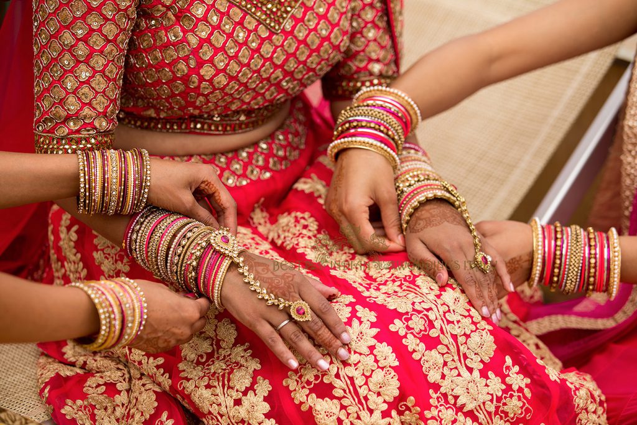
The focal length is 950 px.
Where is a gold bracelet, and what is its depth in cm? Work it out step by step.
Pixel: (255, 285)
Edges: (211, 234), (307, 320)
Size in the image = √((307 - 211)² + (320 - 234)²) = 129 px
True size ≈ 17.0 cm
Depth = focal length × true size / size in the image = 950 × 17.0 / 129 = 125.2 cm
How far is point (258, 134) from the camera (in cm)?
150.4
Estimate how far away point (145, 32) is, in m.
1.33
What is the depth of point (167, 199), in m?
1.30
